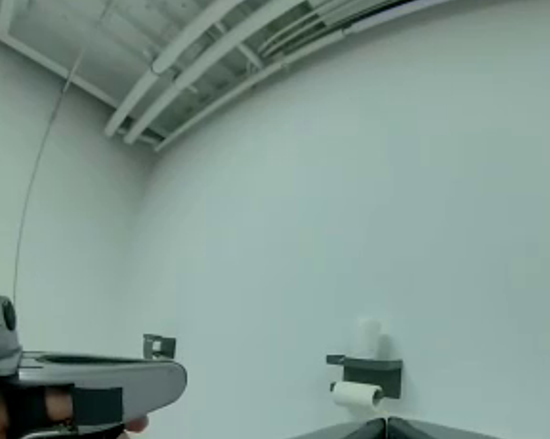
Tell me the distance from the viewpoint to pixel <153, 325>. Answer in metres. A rough figure will do. About 1.6 metres.
From where this photo was taken, how far away is pixel <251, 161>? Answer in metres. A rough figure will do. About 1.5 metres.
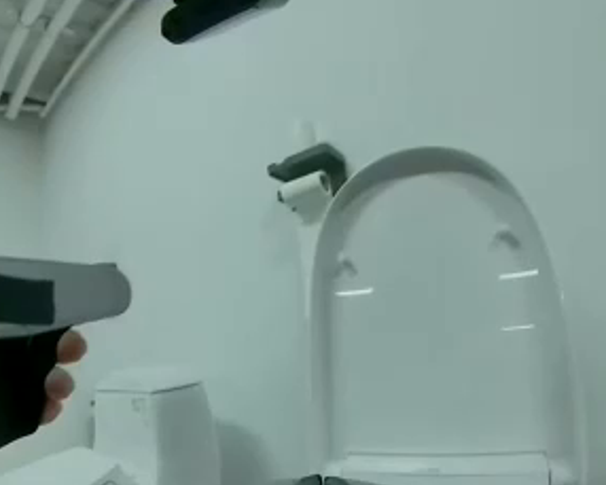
Tell me the distance from the viewpoint to pixel <248, 299>. Answer in metres. A rough figure will do. About 0.9 metres.
From where this photo was taken, how far away is pixel <492, 454>? Answer in metres. A rough figure will do. About 0.3 metres.
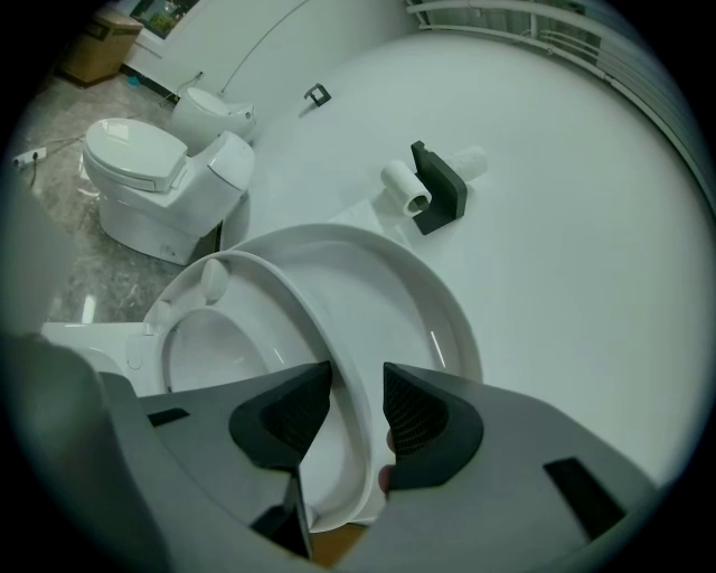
Tell me the distance from the viewpoint to pixel <437, 196>. Answer in metres. A rough figure will do. About 0.3 metres.
From where this photo was taken, how far away is pixel <401, 232>? Answer in metres. A rough figure will do. About 0.4 metres.
